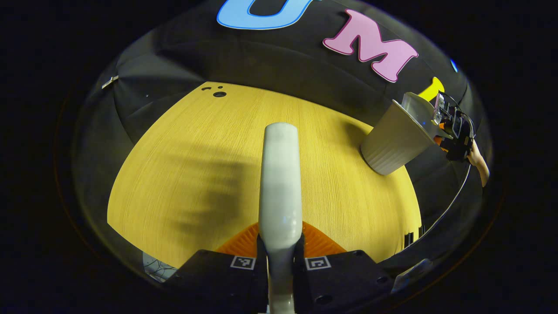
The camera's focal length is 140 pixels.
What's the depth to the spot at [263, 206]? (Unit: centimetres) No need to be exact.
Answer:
About 11 centimetres.
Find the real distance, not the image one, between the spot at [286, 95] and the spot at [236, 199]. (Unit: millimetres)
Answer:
About 527 millimetres apart.
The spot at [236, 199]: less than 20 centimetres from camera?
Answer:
nope
